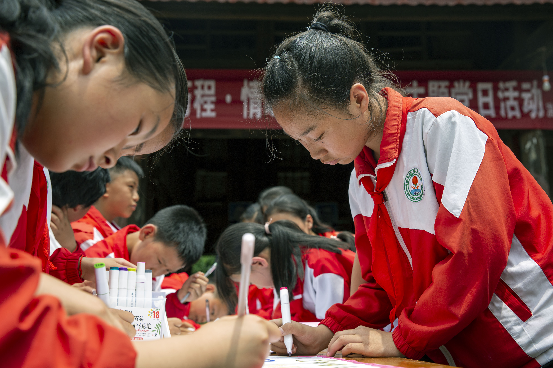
proximity winner the marker pen with red cap at (286, 317) vs the white pen at (245, 271): the white pen
required jaw opening for the set of colored markers at (124, 286): 92mm
the white pen at (245, 271) real width: 10mm
the marker pen with red cap at (286, 317) physical width: 16mm
the marker holder box at (149, 318) real width: 83mm
